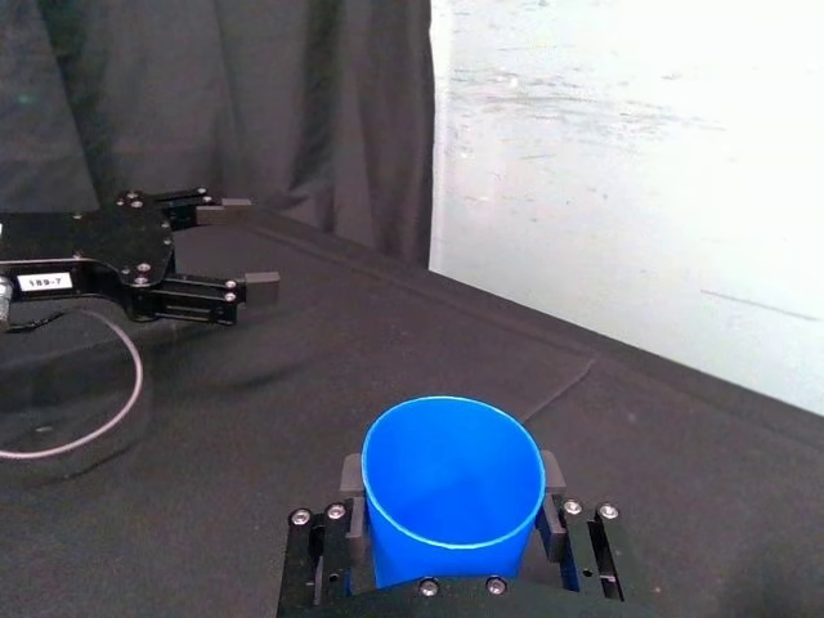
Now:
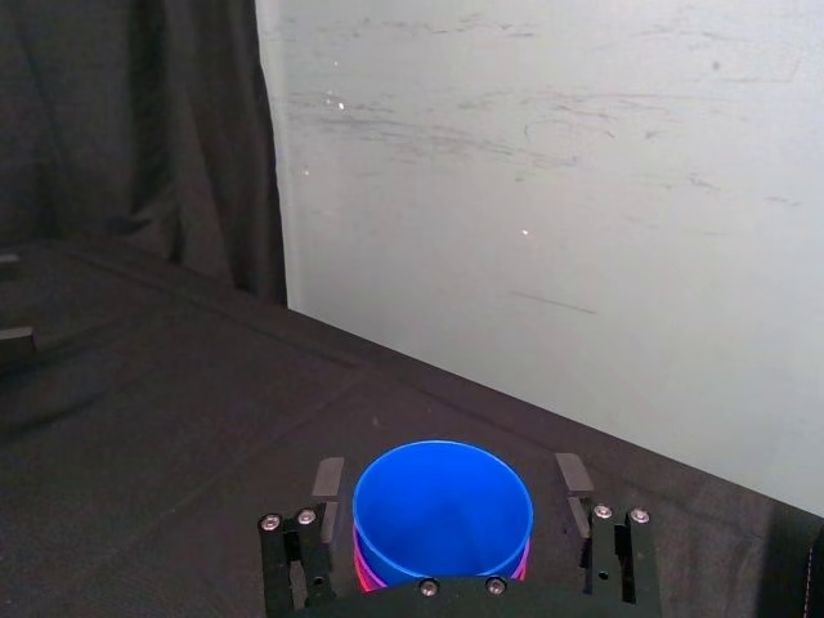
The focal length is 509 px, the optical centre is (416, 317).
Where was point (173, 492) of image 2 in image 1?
hidden
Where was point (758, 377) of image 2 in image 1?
out of view
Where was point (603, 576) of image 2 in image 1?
on the gripper
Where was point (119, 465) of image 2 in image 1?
[353, 438]
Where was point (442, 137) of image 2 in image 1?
[636, 113]
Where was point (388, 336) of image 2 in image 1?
hidden
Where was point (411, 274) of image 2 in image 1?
[576, 266]
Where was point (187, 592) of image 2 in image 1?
hidden
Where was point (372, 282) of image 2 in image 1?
[527, 274]
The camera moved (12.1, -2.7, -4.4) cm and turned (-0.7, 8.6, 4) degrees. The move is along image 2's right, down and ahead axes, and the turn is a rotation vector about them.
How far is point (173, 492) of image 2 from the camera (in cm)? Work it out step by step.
Same point in image 1: hidden, so can't triangulate
Depth by eye ≈ 31.5 cm
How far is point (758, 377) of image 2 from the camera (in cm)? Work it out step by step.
Same point in image 1: out of view, so can't triangulate
Depth by eye ≈ 57.0 cm
